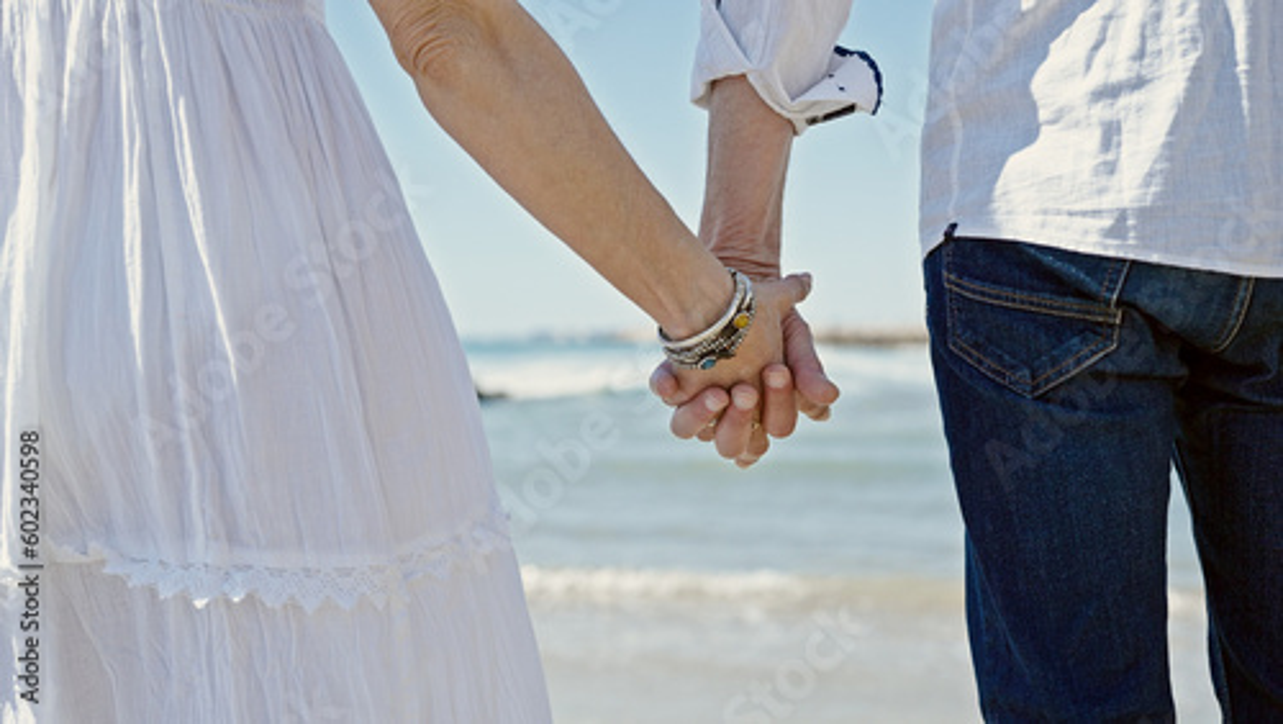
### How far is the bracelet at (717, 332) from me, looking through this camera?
51.9 in.

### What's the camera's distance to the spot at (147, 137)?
40.7 in.

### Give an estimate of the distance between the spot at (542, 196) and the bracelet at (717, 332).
8.9 in.

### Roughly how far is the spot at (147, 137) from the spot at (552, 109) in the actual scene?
8.1 in.

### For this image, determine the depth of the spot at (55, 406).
40.0 in.

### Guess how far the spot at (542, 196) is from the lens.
44.3 in.

